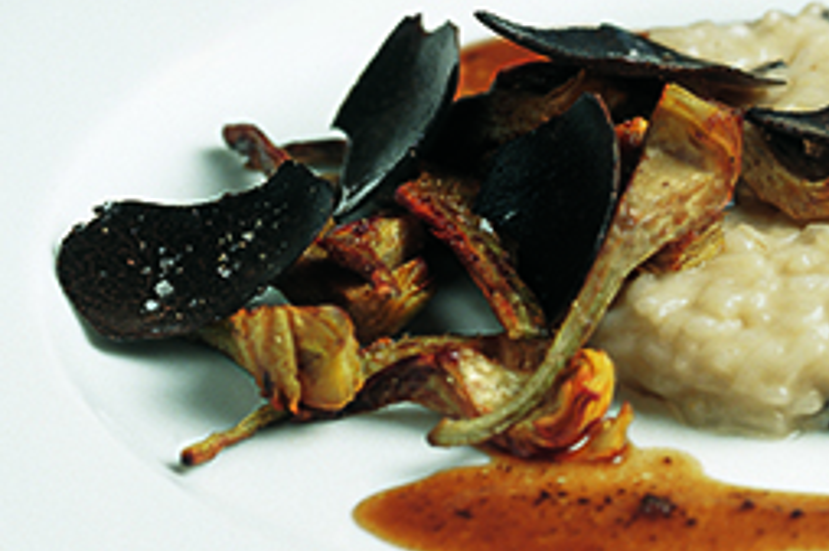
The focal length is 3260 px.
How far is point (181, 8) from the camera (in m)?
0.531
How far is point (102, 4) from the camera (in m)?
0.526
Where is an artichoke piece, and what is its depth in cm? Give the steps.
Location: (634, 239)
Opposite edges: (484, 441), (729, 109)
Apparent size = √((729 − 484)² + (441 − 109)²) = 413 px
Physical size ≈ 5.7 cm
Depth = focal length × physical size ÷ apparent size = 3260 × 5.7 ÷ 413 = 45.0 cm
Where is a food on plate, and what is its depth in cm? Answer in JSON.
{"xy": [713, 233], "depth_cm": 45.9}
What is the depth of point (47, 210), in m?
0.472
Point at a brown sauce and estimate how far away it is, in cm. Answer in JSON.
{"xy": [735, 520], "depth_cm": 42.3}
